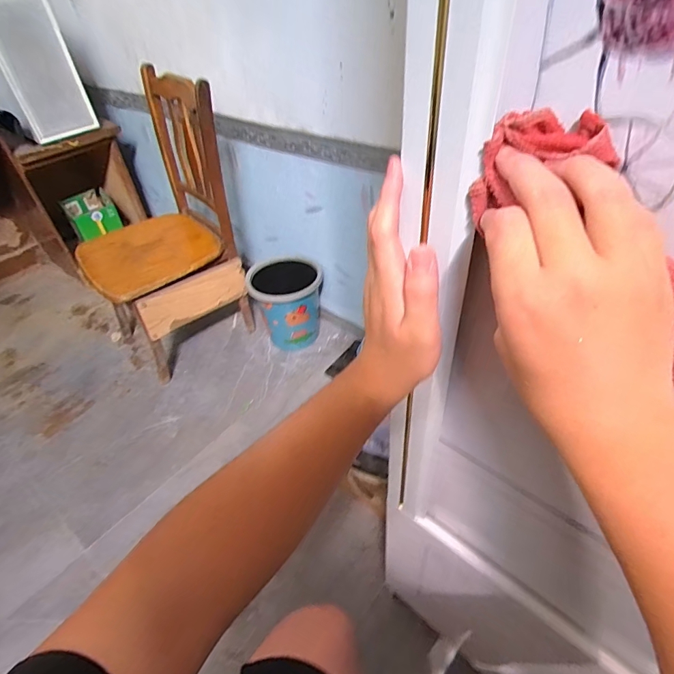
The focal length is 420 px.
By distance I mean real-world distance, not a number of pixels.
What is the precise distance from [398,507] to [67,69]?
178.6 centimetres

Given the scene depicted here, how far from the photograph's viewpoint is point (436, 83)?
0.858ft

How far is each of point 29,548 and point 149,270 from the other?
0.80 meters

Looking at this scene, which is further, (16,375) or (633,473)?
(16,375)

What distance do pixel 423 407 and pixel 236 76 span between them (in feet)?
4.04

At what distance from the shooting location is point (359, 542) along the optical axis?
3.460 ft

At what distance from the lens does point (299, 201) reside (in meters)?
1.39

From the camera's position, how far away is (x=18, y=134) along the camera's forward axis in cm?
155.1

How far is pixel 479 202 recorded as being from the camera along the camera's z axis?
0.929 ft

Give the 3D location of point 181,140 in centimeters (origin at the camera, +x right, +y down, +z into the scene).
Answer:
(-49.2, -62.2, 134.6)

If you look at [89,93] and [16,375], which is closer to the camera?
[16,375]

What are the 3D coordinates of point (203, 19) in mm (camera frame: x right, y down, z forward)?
(-390, -929, 1242)

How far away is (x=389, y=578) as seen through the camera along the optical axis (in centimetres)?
87.4

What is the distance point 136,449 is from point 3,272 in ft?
3.82

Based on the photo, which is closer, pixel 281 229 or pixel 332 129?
pixel 332 129

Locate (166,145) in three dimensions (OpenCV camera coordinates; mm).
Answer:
(-571, -640, 1419)

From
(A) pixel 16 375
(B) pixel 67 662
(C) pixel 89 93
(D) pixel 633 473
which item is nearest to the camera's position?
(D) pixel 633 473

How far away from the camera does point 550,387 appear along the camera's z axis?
0.23 m

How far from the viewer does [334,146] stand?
118.5 cm

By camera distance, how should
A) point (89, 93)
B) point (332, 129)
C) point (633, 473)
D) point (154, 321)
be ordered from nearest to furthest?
1. point (633, 473)
2. point (332, 129)
3. point (154, 321)
4. point (89, 93)

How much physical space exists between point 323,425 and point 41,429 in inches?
51.97

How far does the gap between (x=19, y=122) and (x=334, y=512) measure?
174.2 cm

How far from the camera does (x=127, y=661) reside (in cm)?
26.6
